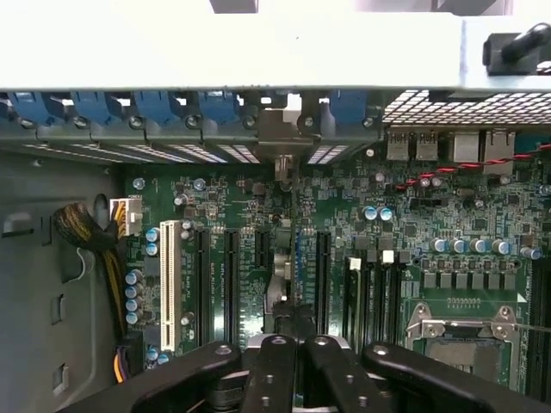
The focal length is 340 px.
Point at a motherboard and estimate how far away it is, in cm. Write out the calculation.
Location: (417, 264)
Edges: (127, 248), (531, 273)
Span in the image = sqrt((531 - 127)^2 + (273 - 248)^2) = 405 px
True span: about 27.3 cm
Distance = focal length * true span / span in the image = 340 * 27.3 / 405 = 22.9 cm
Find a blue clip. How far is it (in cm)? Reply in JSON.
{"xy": [98, 107], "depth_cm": 10.9}
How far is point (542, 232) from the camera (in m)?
0.221
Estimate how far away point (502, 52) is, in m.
0.074
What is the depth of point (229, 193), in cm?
22.8
